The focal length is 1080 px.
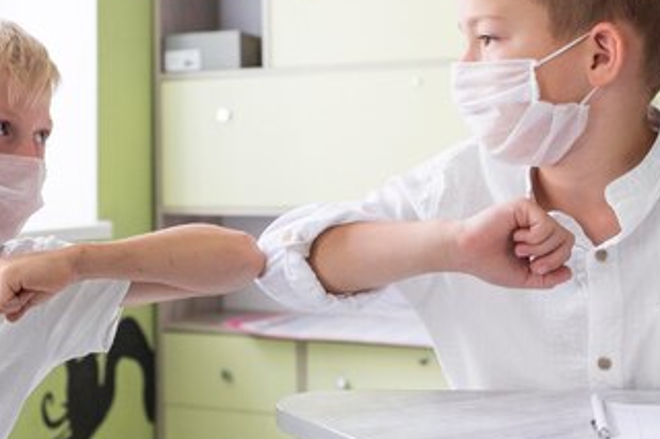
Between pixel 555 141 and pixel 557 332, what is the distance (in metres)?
0.22

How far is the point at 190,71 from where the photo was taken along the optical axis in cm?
312

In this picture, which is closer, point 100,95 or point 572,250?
point 572,250

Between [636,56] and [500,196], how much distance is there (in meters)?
0.22

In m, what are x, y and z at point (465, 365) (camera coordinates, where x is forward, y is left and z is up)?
(1.31, -0.16, -0.18)

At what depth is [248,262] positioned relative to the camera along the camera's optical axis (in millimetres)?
1235

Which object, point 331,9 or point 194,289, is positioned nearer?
point 194,289

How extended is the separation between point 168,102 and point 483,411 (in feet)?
7.53

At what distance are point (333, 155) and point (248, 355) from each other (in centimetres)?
61

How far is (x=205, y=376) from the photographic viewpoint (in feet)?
10.1

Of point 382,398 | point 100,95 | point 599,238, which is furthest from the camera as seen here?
point 100,95

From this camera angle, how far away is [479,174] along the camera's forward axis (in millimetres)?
1344

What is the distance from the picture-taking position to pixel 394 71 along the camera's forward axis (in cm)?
288

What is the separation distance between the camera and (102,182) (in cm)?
294

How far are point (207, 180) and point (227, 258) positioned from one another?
1912mm

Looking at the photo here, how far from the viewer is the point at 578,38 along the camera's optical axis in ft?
4.10

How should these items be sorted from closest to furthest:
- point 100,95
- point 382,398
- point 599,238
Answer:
1. point 382,398
2. point 599,238
3. point 100,95

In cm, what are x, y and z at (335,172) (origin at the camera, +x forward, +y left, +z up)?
(297, -1, 13)

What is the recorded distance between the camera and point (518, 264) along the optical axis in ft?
3.76

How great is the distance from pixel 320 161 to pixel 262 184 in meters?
0.19

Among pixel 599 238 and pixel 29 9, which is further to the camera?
pixel 29 9

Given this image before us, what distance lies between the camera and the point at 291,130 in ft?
9.88

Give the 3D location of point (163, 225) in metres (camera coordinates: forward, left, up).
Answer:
(3.21, 0.50, -0.02)
